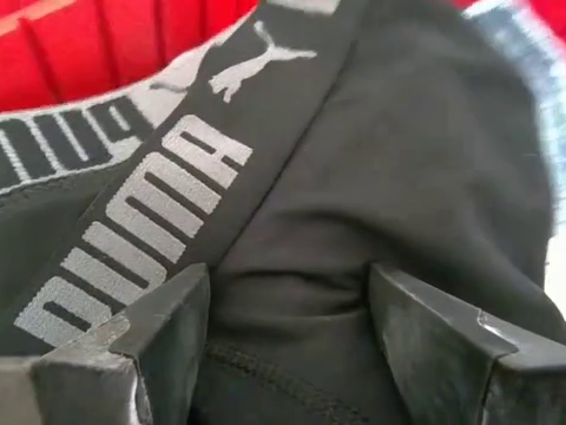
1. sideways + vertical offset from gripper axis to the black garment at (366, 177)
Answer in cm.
right 2.5 centimetres; up 2.6 centimetres
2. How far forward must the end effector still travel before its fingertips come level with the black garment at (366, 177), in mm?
approx. 18 millimetres
